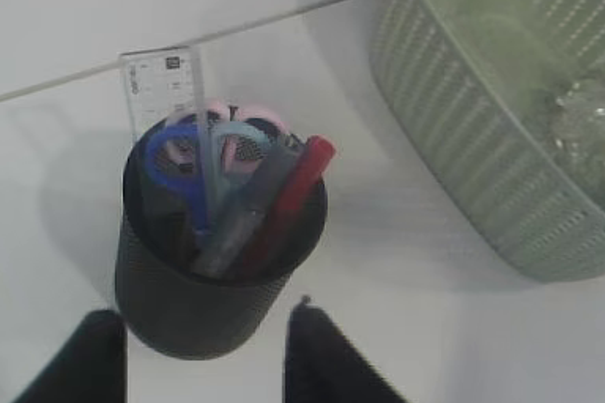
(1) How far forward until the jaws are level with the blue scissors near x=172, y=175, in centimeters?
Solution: In the pointing direction, the distance still to close between the jaws and the blue scissors near x=172, y=175 is 18.1 centimeters.
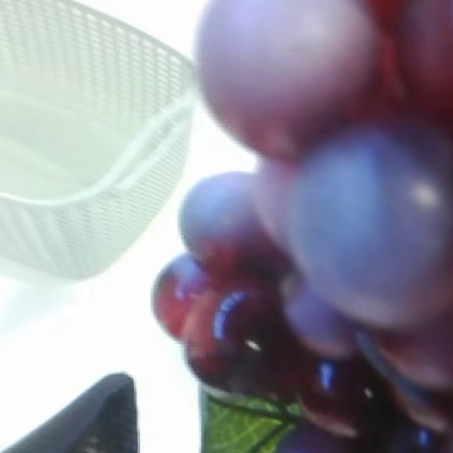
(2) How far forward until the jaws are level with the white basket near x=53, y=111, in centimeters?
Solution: In the pointing direction, the distance still to close between the jaws and the white basket near x=53, y=111 is 36.7 centimeters.
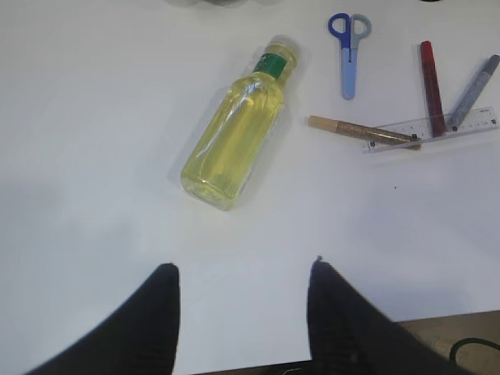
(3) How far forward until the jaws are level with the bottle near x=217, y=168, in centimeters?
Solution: In the pointing direction, the distance still to close between the jaws and the bottle near x=217, y=168 is 26.6 centimeters.
